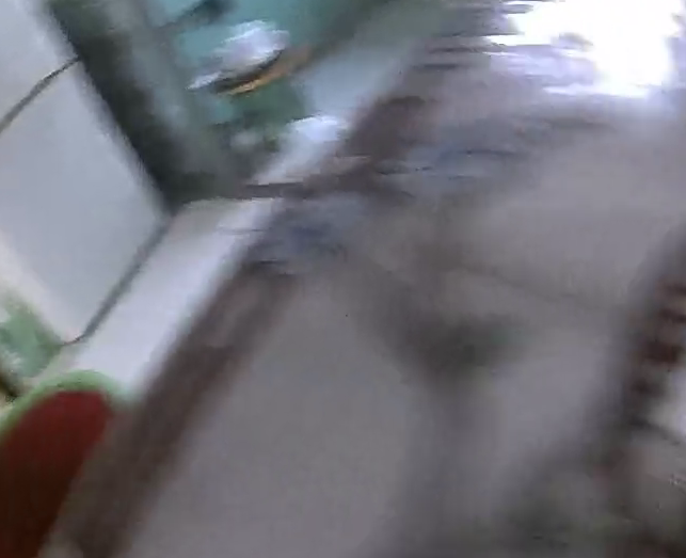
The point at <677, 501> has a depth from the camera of 204 mm.
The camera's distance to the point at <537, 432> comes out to 245 mm.
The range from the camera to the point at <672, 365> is 245 mm.
